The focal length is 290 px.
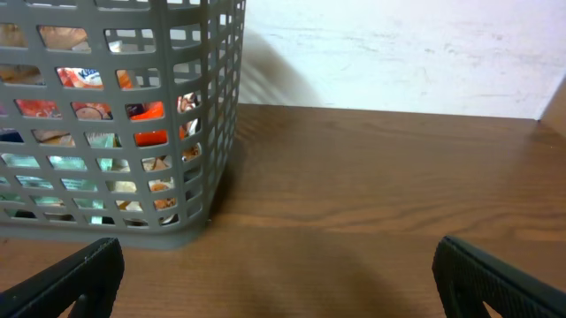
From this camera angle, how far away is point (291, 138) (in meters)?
0.510

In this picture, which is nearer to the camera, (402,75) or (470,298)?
(470,298)

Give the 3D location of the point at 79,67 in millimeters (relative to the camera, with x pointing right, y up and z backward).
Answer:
(-117, 53, -166)

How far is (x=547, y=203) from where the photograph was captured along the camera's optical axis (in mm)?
383

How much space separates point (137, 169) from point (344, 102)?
48.6cm

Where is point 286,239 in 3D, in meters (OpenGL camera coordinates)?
(0.006, -0.091, -0.316)

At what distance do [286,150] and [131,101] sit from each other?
1.016ft

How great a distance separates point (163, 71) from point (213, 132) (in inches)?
3.99

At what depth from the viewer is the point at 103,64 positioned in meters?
0.165

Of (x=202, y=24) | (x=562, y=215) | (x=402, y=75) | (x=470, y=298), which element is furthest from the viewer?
(x=402, y=75)

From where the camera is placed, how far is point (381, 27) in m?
0.529

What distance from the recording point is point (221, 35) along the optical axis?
23.7 centimetres

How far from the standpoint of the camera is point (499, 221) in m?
0.352

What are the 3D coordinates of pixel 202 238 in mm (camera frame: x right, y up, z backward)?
(-85, -89, -312)

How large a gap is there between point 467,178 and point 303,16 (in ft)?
1.269

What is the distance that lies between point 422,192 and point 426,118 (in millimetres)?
268

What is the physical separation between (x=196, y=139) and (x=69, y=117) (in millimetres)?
85

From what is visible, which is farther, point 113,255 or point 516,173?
point 516,173

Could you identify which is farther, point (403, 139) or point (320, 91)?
point (320, 91)

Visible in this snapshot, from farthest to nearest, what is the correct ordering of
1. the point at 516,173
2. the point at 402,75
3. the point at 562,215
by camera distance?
the point at 402,75 > the point at 516,173 > the point at 562,215

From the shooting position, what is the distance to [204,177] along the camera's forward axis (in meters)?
0.267

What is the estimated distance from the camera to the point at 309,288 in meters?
0.268

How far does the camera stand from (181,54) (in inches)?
7.17
